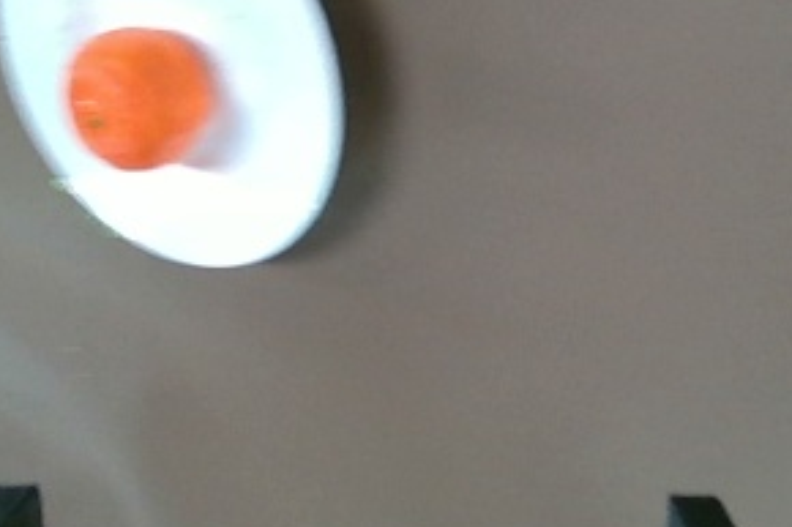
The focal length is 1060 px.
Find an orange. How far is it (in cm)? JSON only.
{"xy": [137, 99], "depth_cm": 52.4}
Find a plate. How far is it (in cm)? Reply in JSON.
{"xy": [271, 64], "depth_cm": 53.3}
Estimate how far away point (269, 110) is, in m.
0.545
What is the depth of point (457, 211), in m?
0.518
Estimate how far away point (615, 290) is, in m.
0.488
